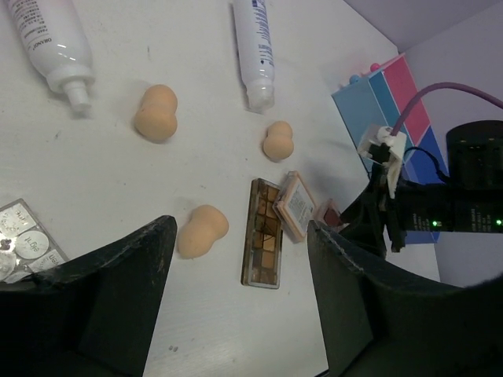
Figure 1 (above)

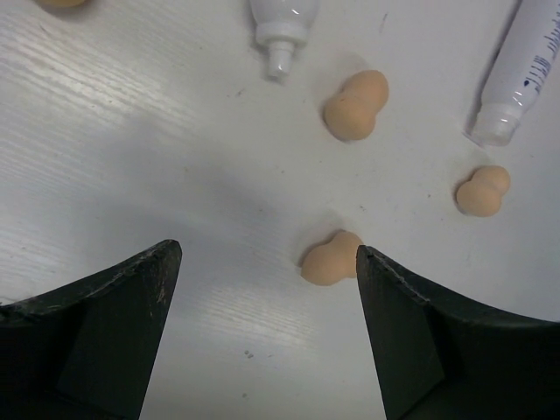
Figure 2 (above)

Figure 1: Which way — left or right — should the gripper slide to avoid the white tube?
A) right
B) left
A
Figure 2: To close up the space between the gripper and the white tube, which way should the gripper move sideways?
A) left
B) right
B
